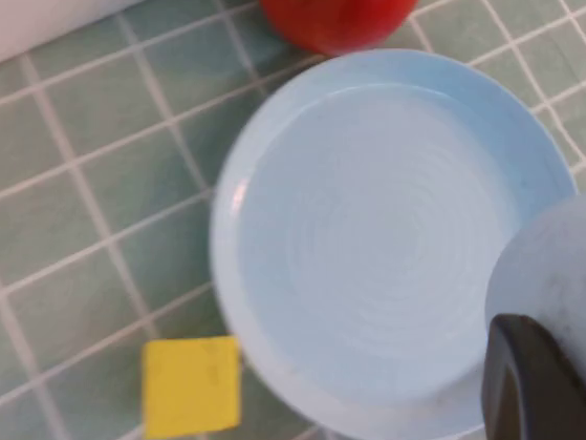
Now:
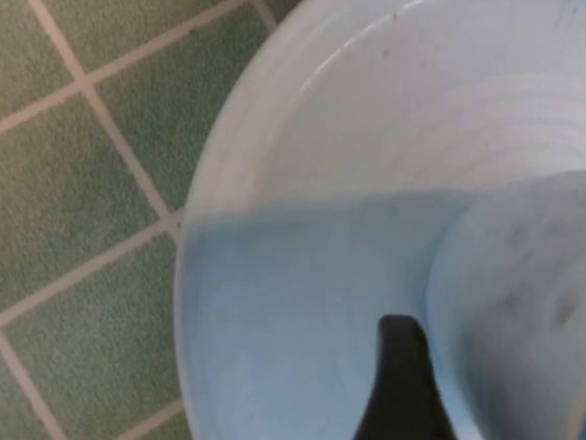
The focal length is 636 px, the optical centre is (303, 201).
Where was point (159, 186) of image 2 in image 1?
[207, 175]
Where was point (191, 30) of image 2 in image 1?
[226, 99]
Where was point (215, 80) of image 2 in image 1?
[237, 124]
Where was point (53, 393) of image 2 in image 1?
[147, 276]
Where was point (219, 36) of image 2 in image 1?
[240, 103]
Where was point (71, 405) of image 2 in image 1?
[156, 283]
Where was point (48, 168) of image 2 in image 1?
[150, 161]
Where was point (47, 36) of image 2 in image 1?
[153, 97]
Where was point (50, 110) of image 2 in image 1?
[153, 133]
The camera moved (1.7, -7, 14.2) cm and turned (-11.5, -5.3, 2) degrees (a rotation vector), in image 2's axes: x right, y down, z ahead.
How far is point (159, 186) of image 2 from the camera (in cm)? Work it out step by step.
Match in image 1: (207, 175)
Lens distortion: small
Corrected for the turn = (207, 175) rotated by (11.5, 5.3, -2) degrees = (262, 48)
Shift in y = 48 − 186 = -138 px
Pixels from centre = 48 − 201 = -153 px
Depth = (focal length × move down − pixels from centre × move ahead) / shift = (636 × (-7) − (-153) × 14.2) / (-138) = (-4452 − (-2172.6)) / (-138) = -2279.4 / (-138) = 16.5 cm
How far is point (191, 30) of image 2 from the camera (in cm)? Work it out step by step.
Match in image 1: (226, 99)
Lens distortion: small
Corrected for the turn = (226, 99) rotated by (11.5, 5.3, -2) degrees = (277, -35)
Shift in x = 277 − 191 = 86 px
Pixels from centre = 277 − 303 = -26 px
Depth = (focal length × move right − pixels from centre × move ahead) / shift = (636 × 1.7 − (-26) × 14.2) / 86 = (1081.2 − (-369.2)) / 86 = 1450.4 / 86 = 16.9 cm
